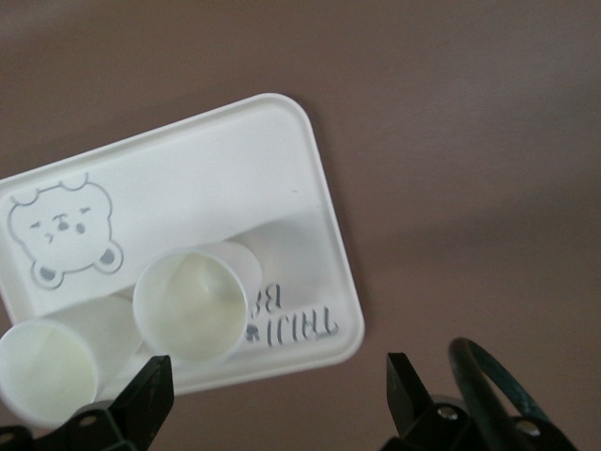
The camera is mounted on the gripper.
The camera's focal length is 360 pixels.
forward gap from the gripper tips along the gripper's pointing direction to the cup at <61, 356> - 10 cm
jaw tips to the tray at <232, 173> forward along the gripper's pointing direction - 14 cm
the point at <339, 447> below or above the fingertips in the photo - Below
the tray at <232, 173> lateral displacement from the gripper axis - Left by 4 cm
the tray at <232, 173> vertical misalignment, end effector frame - Up by 9 cm
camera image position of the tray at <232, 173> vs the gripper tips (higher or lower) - Higher
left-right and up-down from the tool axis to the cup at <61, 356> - Left by 17 cm and down by 5 cm
